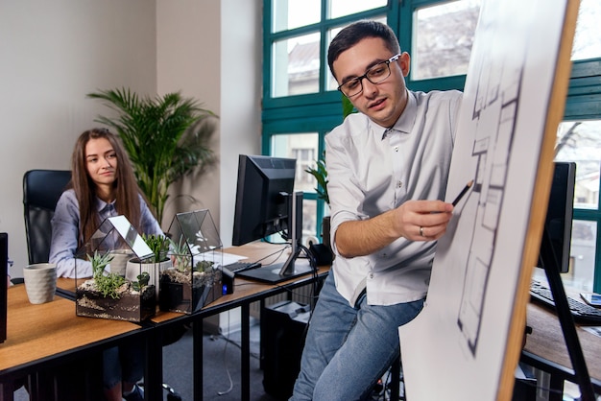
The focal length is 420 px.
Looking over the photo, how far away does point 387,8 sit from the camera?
8.68 feet

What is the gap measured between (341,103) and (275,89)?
2.38 ft

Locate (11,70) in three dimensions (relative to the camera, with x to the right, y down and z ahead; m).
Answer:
(-1.90, -0.86, 2.79)

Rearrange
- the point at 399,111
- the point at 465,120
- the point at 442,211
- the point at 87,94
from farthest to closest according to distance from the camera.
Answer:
the point at 87,94 → the point at 399,111 → the point at 465,120 → the point at 442,211

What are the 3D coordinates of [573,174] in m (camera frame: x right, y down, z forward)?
(0.80, -0.08, 1.24)

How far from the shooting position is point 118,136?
327 cm

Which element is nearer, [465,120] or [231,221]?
[465,120]

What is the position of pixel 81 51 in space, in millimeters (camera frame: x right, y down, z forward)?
(-1616, -1100, 3123)

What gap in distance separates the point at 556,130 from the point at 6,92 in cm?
329

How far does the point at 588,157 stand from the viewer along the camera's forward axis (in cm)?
195

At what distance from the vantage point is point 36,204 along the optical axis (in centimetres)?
210

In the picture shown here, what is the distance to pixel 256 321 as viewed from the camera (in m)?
3.38

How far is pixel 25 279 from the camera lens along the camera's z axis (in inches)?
55.1

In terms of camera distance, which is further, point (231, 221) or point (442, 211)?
point (231, 221)

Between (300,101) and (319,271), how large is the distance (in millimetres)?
1561

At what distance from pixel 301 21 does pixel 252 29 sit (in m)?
0.41

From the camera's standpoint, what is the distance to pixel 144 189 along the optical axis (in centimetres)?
316

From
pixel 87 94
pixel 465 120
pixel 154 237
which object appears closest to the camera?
pixel 465 120

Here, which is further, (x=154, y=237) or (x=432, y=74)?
(x=432, y=74)

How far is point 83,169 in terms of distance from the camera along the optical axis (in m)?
2.02

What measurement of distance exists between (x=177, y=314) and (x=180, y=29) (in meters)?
2.73

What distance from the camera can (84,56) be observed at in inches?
124

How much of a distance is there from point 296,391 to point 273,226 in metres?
0.76
